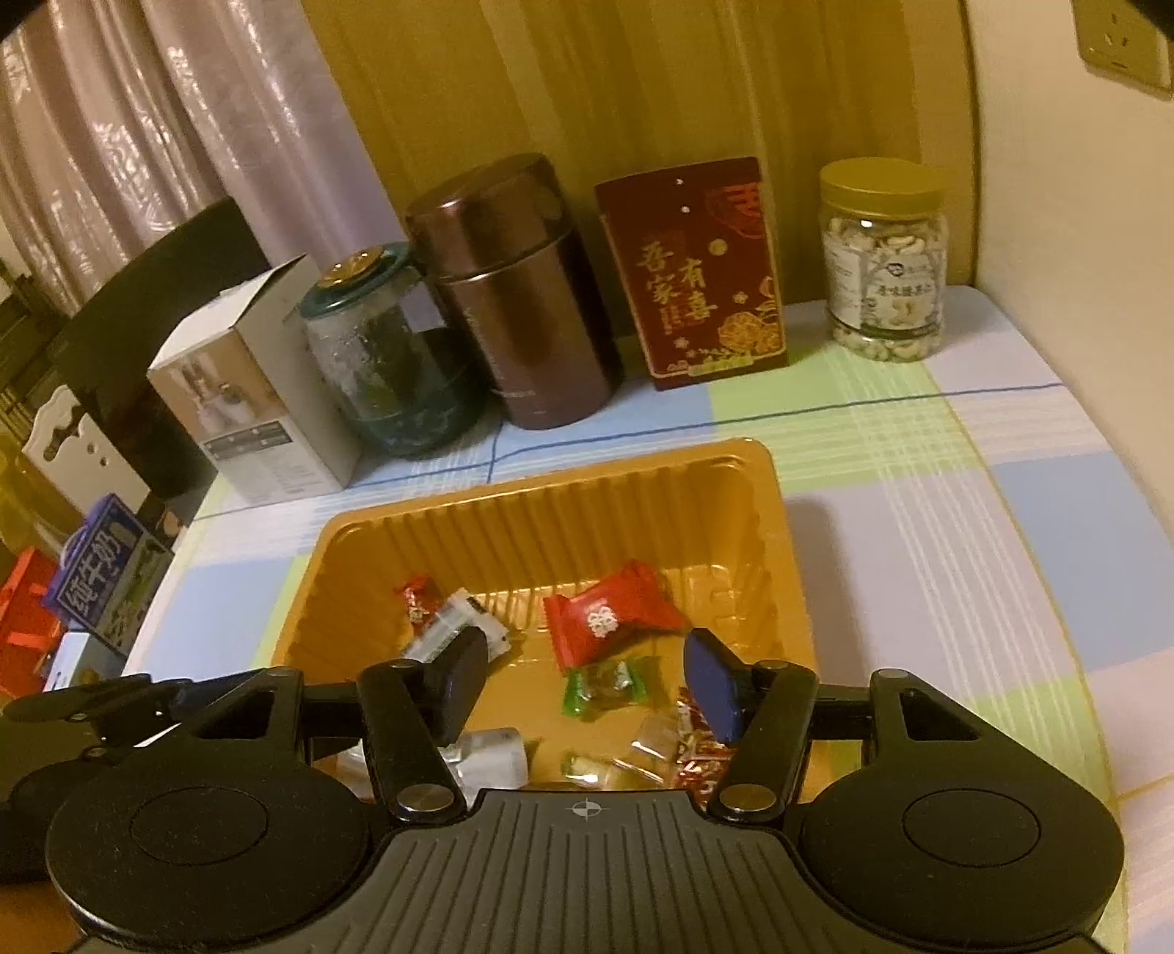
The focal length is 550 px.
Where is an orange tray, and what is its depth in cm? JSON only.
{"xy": [703, 511], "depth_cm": 27.8}
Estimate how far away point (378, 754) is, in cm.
6.5
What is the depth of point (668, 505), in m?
0.280
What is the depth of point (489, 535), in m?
0.307
